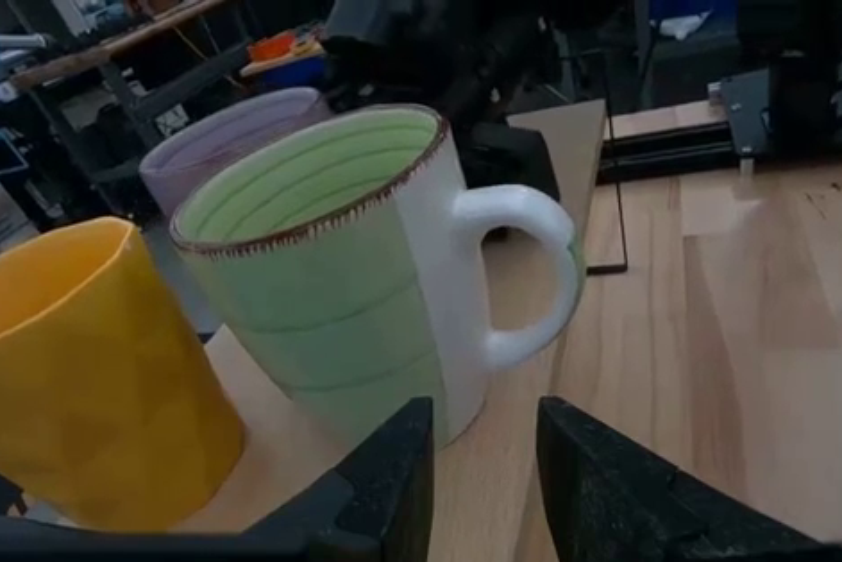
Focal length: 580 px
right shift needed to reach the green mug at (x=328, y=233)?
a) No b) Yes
a)
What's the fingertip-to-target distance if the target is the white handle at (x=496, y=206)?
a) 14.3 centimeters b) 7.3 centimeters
b)
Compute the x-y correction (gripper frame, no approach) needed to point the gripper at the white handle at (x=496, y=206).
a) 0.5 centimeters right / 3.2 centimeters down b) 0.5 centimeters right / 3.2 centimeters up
b)
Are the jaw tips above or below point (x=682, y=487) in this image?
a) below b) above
b)
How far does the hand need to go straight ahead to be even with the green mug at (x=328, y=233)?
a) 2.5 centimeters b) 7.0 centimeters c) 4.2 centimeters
c)
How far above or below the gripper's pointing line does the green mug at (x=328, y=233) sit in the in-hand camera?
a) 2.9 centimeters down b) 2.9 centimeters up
b)
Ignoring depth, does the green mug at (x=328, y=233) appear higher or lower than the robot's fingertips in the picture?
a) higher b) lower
a)
